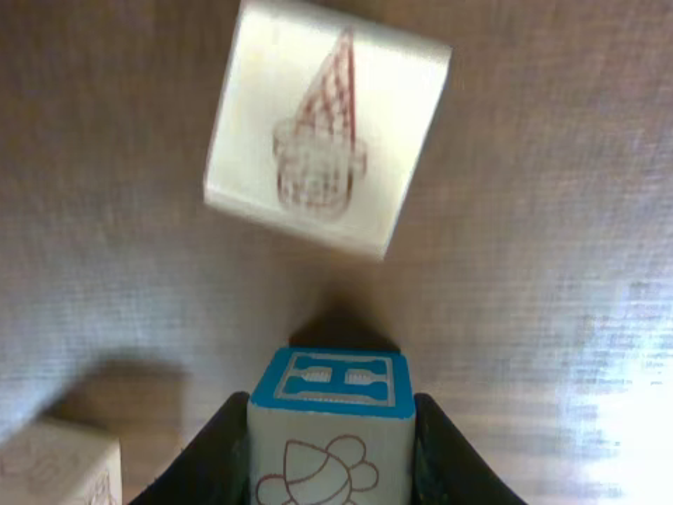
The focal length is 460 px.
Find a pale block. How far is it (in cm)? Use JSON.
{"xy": [332, 404], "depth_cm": 8.2}
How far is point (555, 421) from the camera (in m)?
0.105
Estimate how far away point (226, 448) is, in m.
0.071
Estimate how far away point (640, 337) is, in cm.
9.7
